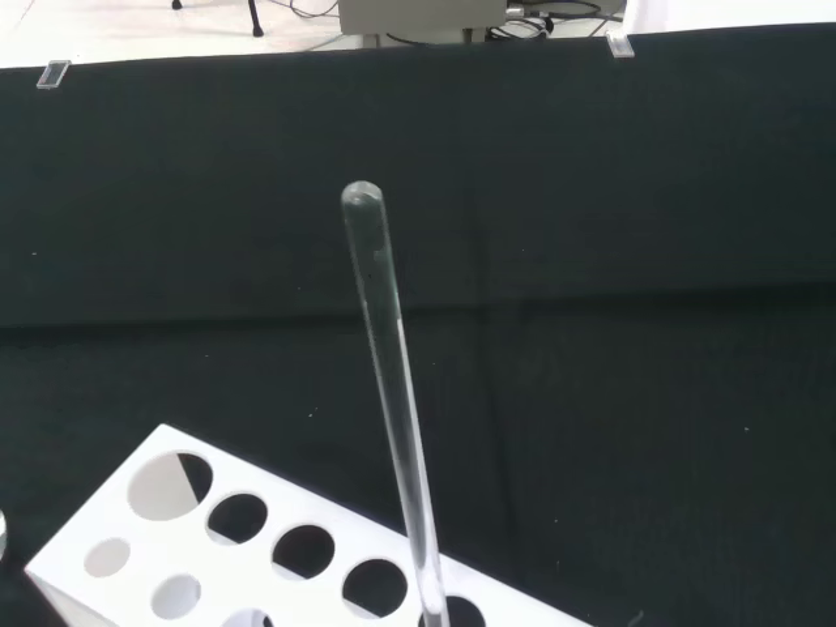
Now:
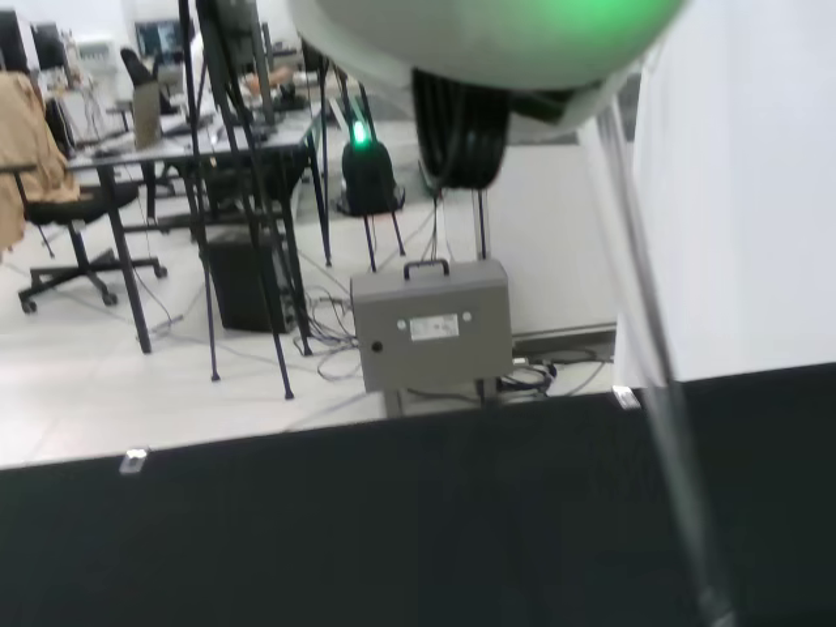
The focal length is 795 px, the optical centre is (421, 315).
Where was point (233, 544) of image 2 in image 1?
[161, 174]
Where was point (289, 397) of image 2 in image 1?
[258, 34]
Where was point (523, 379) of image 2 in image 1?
[515, 32]
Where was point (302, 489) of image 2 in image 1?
[241, 121]
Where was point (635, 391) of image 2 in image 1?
[631, 37]
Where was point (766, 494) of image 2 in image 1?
[755, 159]
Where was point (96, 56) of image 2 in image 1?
out of view
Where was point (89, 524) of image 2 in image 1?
[2, 141]
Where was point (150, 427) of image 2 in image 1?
[108, 55]
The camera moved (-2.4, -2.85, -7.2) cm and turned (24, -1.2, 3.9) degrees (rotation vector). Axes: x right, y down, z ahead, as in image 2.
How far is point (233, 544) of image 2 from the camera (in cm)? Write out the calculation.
In image 1: (161, 174)
Lens distortion: small
With the camera's turn undone = (161, 174) rotated by (-24, 1.2, -3.9) degrees = (177, 530)
Parallax in x = 177 - 233 = -56 px
Pixels from centre = 177 - 421 = -244 px
Depth = (focal length * move right - pixels from centre * move ahead) / parallax = (795 * (-2.4) - (-244) * (-7.2)) / (-56) = (-1908 - 1756.8) / (-56) = -3664.8 / (-56) = 65.4 cm
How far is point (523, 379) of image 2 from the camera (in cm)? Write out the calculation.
In image 1: (515, 32)
Lens distortion: small
With the camera's turn undone = (515, 32) rotated by (-24, 1.2, -3.9) degrees = (519, 370)
Parallax in y = 370 - 379 = -9 px, too small to triangulate
Depth ≈ 254.1 cm
